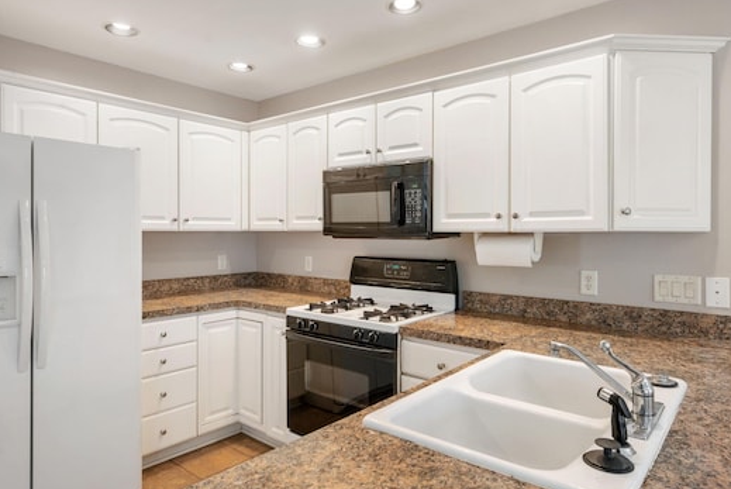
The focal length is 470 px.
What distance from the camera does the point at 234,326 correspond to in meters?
2.99

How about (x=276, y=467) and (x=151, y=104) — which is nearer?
(x=276, y=467)

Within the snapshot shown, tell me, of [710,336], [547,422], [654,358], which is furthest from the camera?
[710,336]

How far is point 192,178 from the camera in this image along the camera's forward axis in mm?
3090

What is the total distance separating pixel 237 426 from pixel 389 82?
8.13 feet

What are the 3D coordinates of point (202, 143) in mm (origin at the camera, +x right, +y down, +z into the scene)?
(-1113, -690, 3152)

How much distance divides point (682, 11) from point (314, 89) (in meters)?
2.24

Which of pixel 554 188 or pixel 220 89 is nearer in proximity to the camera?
pixel 554 188

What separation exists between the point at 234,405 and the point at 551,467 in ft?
7.44

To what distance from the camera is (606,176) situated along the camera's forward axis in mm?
1954

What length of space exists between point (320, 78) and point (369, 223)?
50.1 inches

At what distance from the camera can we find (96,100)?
104 inches

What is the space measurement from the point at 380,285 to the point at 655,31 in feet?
6.20

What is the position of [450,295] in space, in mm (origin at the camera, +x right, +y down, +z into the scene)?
(475, 286, 2656)

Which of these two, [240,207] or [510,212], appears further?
[240,207]

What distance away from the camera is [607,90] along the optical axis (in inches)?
76.4

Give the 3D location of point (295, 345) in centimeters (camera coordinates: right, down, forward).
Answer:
(-40, 57, 263)

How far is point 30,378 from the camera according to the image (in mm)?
1873

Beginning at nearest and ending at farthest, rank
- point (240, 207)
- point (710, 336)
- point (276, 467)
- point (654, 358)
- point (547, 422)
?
point (276, 467)
point (547, 422)
point (654, 358)
point (710, 336)
point (240, 207)

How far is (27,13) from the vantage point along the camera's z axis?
2254 mm

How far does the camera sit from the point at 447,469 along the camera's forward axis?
875 mm

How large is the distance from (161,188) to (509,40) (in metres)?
2.22

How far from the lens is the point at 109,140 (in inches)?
106
